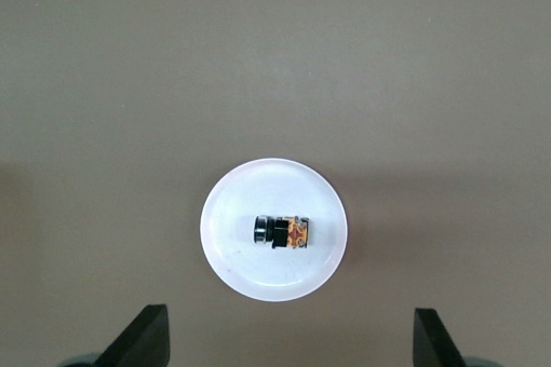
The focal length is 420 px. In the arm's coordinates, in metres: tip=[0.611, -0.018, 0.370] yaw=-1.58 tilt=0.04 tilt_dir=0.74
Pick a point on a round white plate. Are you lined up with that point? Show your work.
Round white plate: pixel (274, 187)
Where the gripper would land: (318, 188)
Error right in the picture ≈ -0.055 m
Error up in the picture ≈ 0.002 m
Picture right, in the arm's axes = (cos(yaw), sin(yaw)) = (cos(-1.58), sin(-1.58)) = (-0.009, -1.000)
Picture up, in the arm's axes = (-sin(yaw), cos(yaw)) = (1.000, -0.009)
Move = error right · picture right + error up · picture up = -0.055 · (-0.009, -1.000) + 0.002 · (1.000, -0.009) = (0.002, 0.055) m
Goal = tip + move = (0.611, -0.018) + (0.002, 0.055) = (0.613, 0.037) m
Distance to move = √(0.002² + 0.055²) = 0.055 m
Lined up (within 0.02 m)? 0.055 ≥ 0.02, so no
